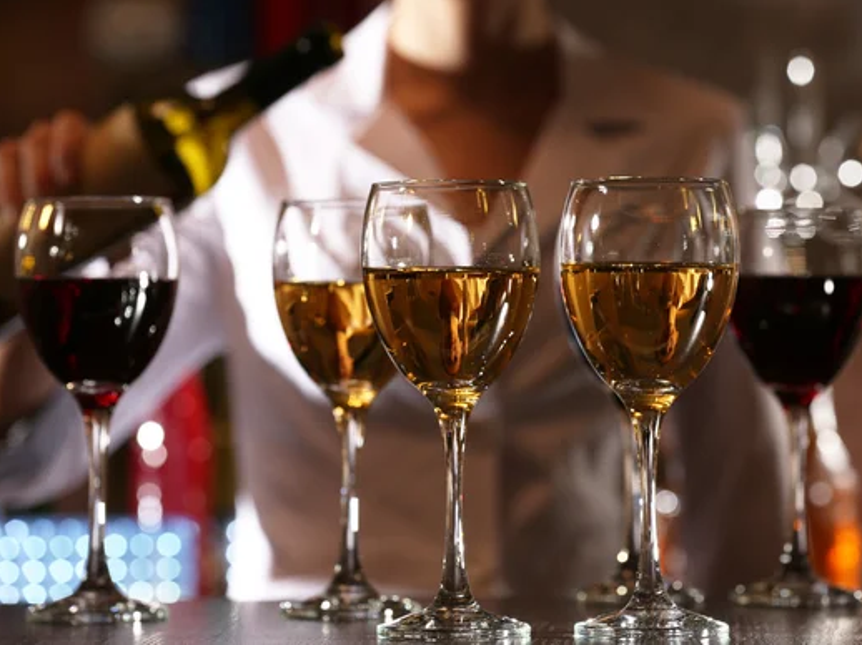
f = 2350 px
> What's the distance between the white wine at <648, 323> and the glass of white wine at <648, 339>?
0.7cm
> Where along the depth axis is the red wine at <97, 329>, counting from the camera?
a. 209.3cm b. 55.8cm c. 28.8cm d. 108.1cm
d.
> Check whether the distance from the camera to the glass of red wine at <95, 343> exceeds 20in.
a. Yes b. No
a.
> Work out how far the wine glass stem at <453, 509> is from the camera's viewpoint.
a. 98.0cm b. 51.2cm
a.
